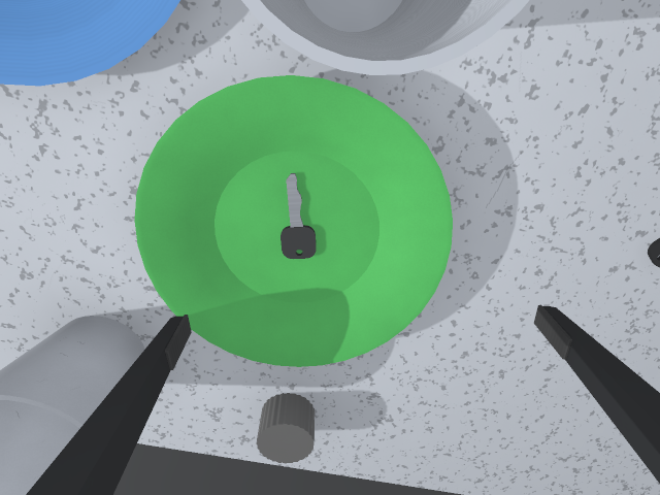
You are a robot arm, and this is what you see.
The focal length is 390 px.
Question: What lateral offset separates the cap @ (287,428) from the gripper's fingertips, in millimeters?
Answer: 36 mm left.

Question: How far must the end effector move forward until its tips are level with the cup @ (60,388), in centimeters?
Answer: 4.3 cm or so.

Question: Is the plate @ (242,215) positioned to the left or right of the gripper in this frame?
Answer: The plate @ (242,215)? left.

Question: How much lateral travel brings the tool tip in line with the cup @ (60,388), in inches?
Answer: About 5.4 in left, I think.

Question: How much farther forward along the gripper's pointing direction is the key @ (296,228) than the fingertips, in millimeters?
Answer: I'd say 101 mm.

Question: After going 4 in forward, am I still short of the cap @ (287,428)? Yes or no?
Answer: no

